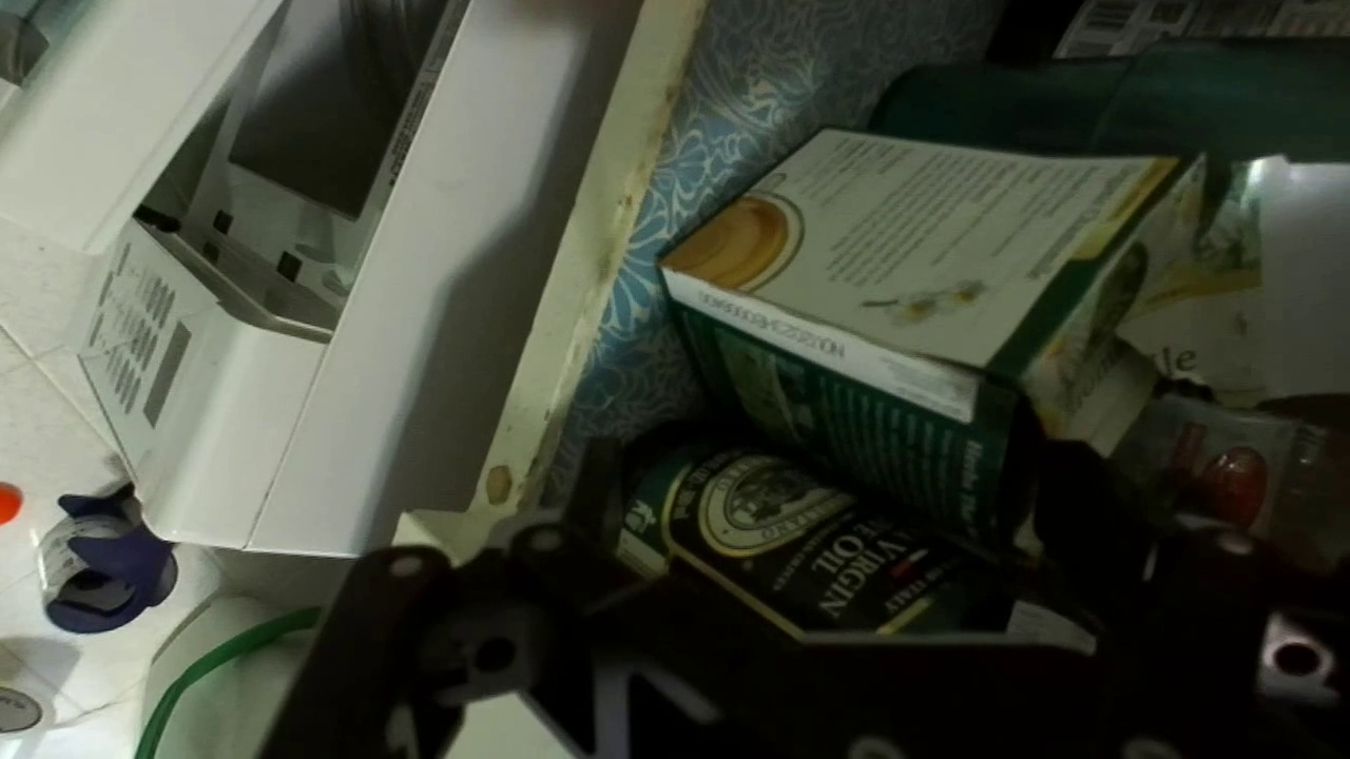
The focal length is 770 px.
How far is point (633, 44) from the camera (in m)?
0.216
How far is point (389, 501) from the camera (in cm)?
30.0
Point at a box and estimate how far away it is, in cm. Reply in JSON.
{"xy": [902, 291], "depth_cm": 17.5}
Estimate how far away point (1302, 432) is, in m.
0.258
